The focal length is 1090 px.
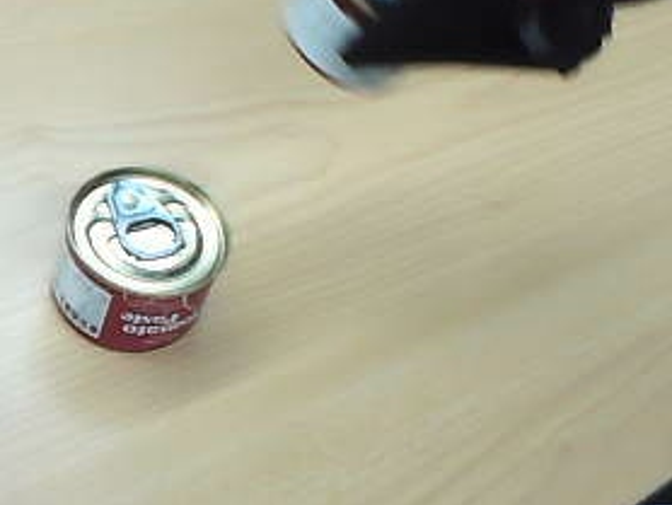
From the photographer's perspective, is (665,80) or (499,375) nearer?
(499,375)

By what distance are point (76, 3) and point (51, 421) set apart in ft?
0.679

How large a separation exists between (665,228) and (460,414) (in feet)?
0.576

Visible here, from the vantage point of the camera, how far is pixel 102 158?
43.8 centimetres

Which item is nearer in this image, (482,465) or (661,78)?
(482,465)

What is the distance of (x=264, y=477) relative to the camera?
0.377 meters

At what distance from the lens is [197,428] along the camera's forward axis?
1.245ft

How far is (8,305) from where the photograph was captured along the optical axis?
0.384 metres

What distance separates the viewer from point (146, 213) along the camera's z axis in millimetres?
377

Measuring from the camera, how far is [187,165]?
0.450 m

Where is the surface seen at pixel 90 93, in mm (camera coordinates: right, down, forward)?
(-102, -66, 457)

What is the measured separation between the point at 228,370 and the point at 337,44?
0.123 metres

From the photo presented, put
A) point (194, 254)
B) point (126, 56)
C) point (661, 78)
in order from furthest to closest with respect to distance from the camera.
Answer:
point (661, 78)
point (126, 56)
point (194, 254)

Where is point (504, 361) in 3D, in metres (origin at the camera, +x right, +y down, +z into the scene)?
(0.068, 0.044, 0.444)

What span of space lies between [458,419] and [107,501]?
0.135 meters

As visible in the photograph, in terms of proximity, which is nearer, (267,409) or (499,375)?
(267,409)

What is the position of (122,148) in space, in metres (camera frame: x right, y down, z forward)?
(-0.086, -0.042, 0.444)

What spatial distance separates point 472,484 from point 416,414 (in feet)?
0.106

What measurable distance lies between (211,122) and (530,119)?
0.170 meters

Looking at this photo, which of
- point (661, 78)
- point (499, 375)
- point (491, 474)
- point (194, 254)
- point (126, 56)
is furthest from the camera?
point (661, 78)

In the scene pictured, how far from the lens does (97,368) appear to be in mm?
381

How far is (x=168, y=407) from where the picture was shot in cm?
38.0

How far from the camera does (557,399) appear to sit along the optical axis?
44.0 centimetres
